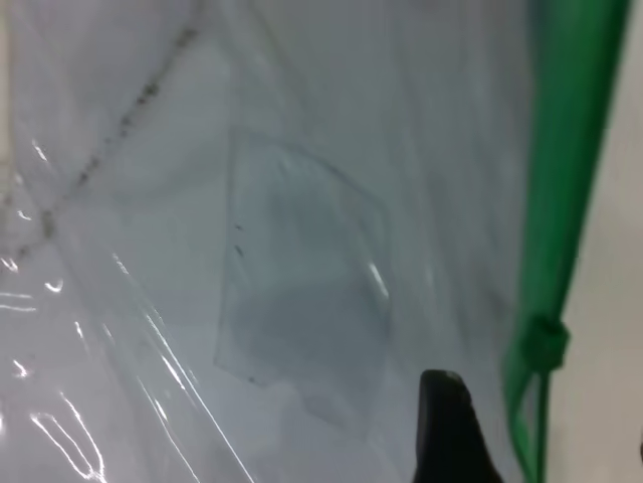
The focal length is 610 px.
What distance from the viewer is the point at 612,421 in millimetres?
280

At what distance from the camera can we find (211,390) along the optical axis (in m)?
0.26

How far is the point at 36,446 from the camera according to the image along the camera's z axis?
25.3 centimetres

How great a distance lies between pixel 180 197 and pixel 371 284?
0.307ft

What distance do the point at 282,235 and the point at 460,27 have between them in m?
0.13

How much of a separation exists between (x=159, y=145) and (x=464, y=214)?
0.14 meters

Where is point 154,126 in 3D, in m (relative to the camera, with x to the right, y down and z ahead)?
(-0.073, -0.055, 0.278)

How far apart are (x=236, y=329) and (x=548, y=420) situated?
0.466 feet

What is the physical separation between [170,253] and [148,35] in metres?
0.10

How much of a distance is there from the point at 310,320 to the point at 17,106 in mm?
162

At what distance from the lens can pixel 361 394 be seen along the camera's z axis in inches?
10.58

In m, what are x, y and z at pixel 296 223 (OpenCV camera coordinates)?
(-0.009, -0.010, 0.275)

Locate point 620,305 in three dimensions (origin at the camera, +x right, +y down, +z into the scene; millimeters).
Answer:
(143, 28, 289)

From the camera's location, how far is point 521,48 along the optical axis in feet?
0.94

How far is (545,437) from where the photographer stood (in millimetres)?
268

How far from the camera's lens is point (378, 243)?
0.890 ft

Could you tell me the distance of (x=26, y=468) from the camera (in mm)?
251

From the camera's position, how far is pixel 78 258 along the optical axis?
266 mm
